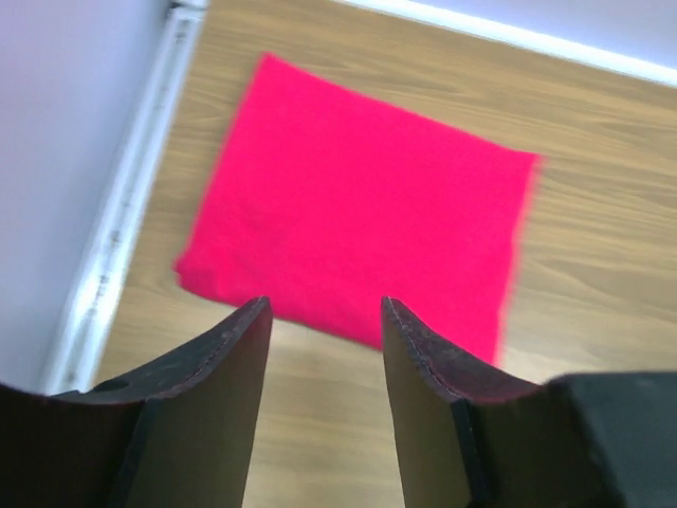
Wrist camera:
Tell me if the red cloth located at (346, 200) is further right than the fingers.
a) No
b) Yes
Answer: b)
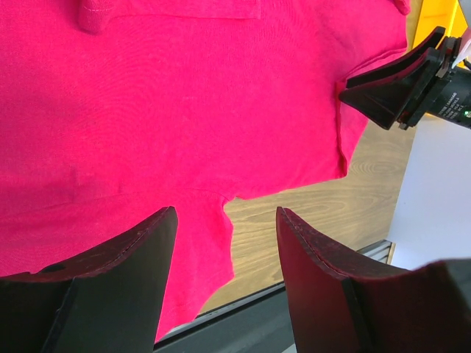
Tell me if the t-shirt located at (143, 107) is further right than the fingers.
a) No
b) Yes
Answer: a)
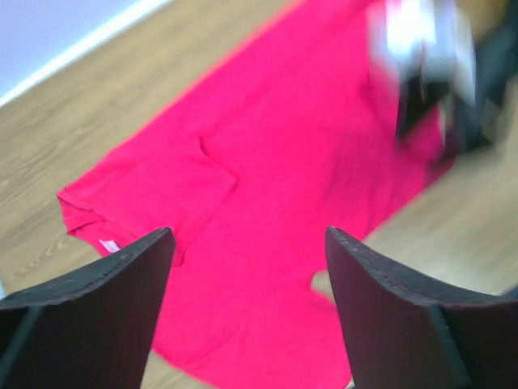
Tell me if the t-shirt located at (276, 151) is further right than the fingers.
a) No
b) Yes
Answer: b)
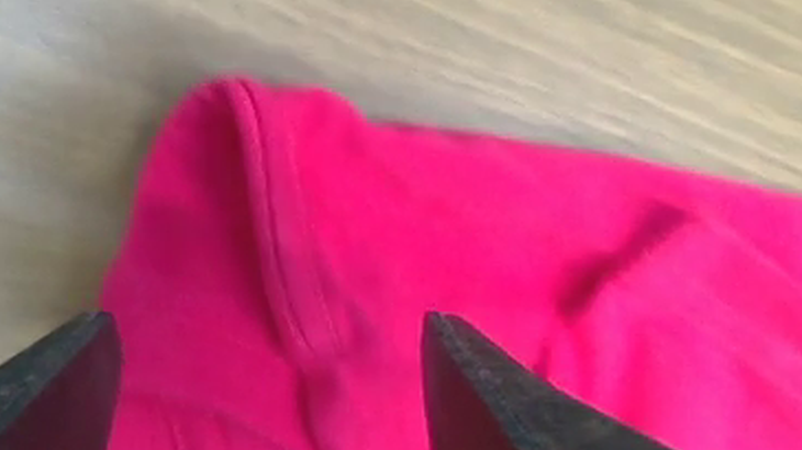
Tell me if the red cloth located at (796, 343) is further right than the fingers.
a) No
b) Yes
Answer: b)
